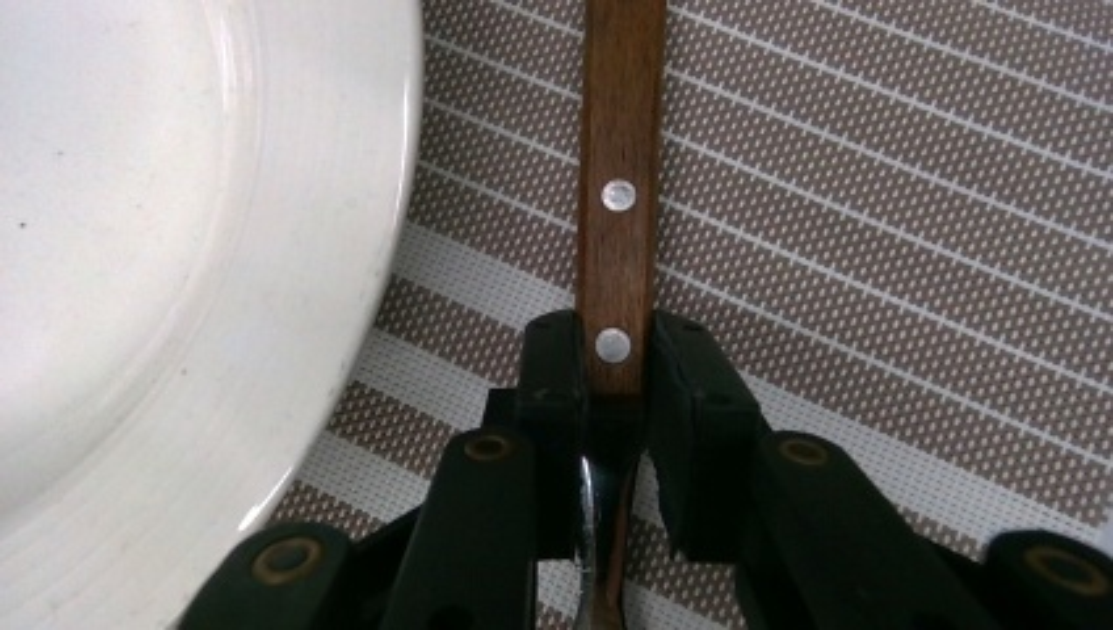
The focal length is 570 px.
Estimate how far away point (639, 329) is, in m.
0.09
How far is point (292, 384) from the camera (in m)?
0.08
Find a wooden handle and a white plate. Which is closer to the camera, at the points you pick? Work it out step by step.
Wooden handle: pixel (623, 48), depth ≈ 9.1 cm
White plate: pixel (211, 116), depth ≈ 11.2 cm
Compare the depths: 9.1 < 11.2
Answer: wooden handle
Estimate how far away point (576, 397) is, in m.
0.07
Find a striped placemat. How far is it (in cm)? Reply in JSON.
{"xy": [885, 187], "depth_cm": 11.6}
